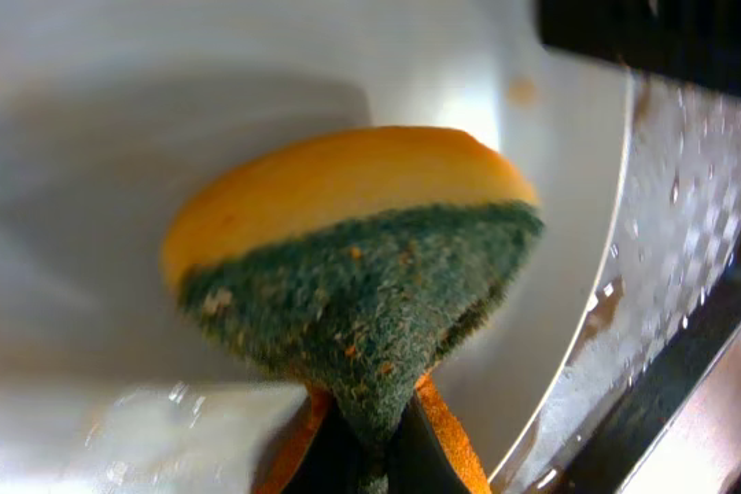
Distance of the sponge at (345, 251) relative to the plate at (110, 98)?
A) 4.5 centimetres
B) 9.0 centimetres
A) 4.5 centimetres
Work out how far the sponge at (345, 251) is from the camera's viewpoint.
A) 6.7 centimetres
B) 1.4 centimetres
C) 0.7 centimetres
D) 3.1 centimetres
A) 6.7 centimetres
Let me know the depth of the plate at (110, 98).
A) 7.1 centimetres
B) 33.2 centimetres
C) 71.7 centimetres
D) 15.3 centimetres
A) 7.1 centimetres
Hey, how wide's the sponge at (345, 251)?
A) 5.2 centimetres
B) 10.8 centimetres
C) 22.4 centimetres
A) 5.2 centimetres
